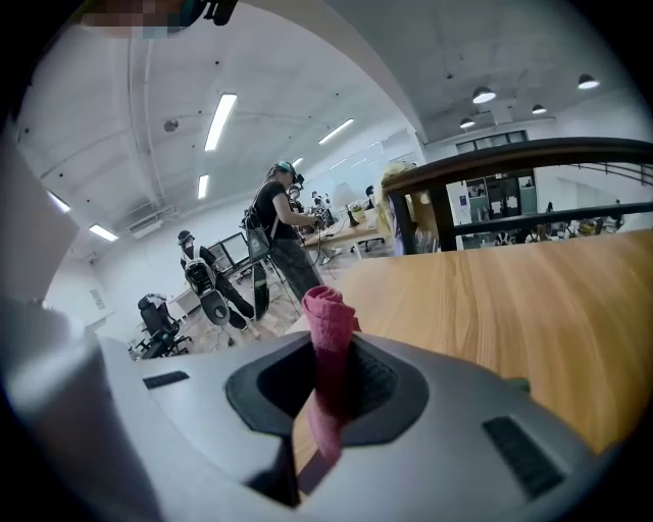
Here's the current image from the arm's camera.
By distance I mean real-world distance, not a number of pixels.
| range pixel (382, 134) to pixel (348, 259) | 412 centimeters. |
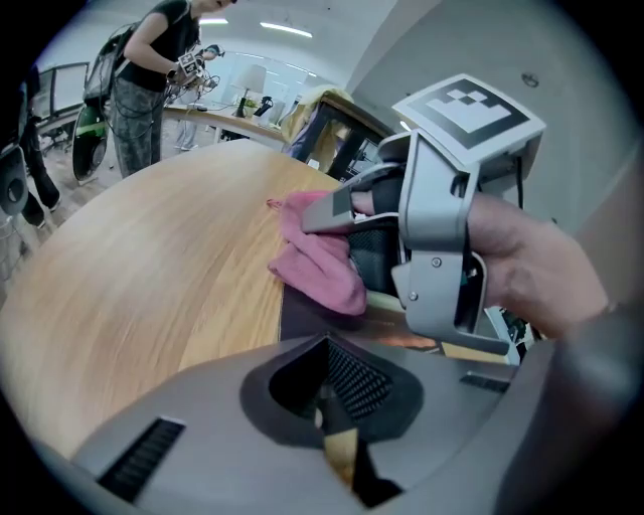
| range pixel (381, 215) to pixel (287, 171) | 30 centimeters. |
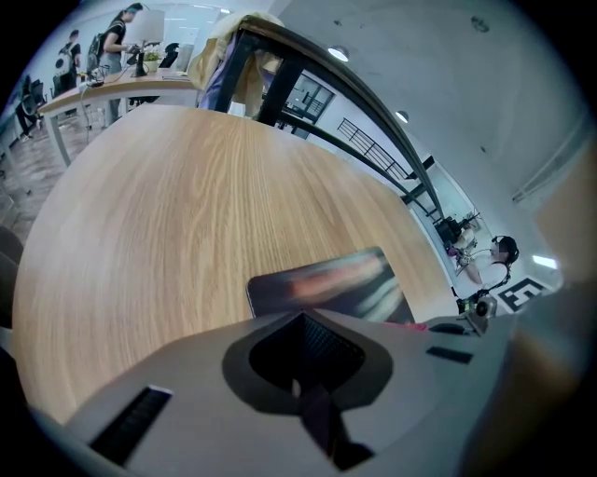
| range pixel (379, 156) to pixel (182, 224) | 646 centimeters. |
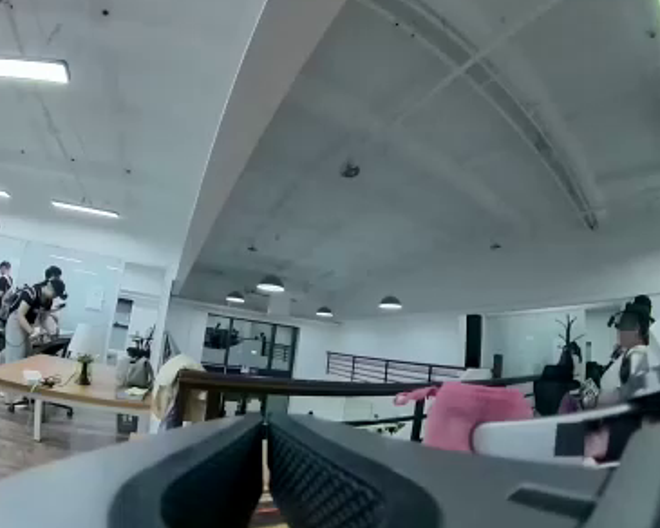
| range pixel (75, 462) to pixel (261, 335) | 664 centimeters. |
